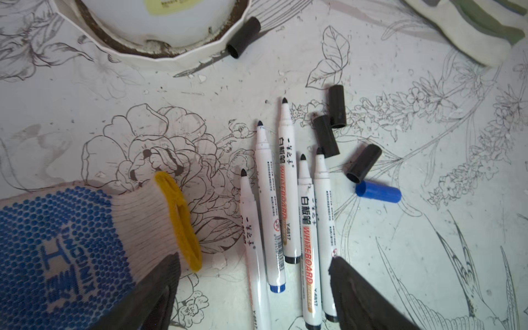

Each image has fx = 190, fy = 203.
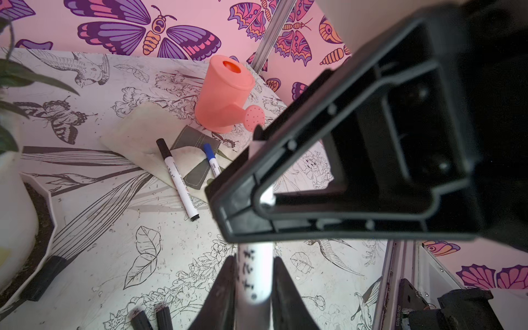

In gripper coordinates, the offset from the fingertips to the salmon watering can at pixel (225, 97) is 0.048 m to the left, 0.031 m up and 0.306 m forward.
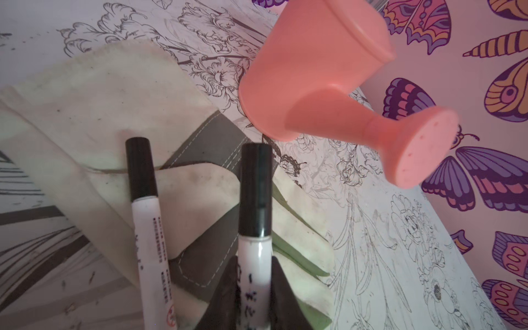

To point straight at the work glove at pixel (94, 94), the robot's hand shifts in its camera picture up.
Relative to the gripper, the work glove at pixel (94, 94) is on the left.
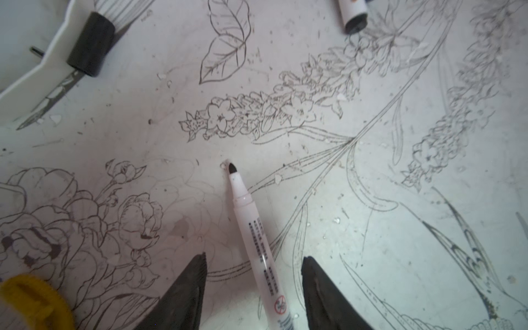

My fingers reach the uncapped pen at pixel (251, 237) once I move 0.000 m to the left, 0.003 m up and 0.016 m forward.
